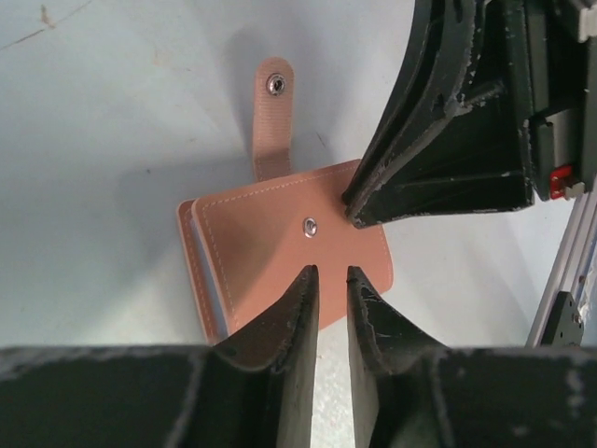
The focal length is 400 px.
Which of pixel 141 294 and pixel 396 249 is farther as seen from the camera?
pixel 396 249

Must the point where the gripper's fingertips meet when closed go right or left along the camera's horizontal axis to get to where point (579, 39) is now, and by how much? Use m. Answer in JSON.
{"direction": "right", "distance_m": 0.052}

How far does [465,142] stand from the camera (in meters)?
0.147

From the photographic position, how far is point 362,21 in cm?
24.2

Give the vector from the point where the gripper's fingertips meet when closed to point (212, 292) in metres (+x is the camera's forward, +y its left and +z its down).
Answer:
(0.023, 0.048, 0.011)

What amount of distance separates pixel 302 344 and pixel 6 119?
0.128 meters

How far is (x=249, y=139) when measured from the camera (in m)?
0.194

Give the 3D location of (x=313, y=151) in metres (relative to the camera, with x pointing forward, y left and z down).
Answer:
(0.217, -0.009, -0.039)

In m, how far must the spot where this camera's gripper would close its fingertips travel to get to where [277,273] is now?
0.031

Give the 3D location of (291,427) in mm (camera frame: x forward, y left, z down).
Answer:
(61, 1, 31)

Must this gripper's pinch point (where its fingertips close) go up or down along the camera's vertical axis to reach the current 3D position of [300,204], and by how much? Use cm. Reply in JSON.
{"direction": "up", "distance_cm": 2.7}

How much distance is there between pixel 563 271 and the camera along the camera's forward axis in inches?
16.32

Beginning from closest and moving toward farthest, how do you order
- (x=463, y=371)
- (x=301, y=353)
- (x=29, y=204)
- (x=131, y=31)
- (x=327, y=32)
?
(x=463, y=371), (x=301, y=353), (x=29, y=204), (x=131, y=31), (x=327, y=32)

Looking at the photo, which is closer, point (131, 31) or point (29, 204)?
point (29, 204)

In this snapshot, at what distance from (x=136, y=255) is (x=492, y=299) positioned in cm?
28.6

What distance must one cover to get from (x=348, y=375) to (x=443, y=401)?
211 mm

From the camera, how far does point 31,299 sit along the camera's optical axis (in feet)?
0.469

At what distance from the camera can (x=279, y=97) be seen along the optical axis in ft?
0.608

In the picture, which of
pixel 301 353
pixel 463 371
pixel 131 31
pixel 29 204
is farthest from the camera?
pixel 131 31

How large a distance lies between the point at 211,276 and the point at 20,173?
2.90 inches

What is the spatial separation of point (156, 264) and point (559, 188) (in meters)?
0.160

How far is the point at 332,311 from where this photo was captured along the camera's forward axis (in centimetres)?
19.1

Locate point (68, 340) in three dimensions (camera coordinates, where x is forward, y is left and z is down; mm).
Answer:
(149, 81, 41)

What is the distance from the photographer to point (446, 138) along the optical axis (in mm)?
146

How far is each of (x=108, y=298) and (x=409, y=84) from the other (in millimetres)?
139

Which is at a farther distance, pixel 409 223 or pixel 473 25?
pixel 409 223

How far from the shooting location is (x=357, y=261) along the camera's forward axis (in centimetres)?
19.8
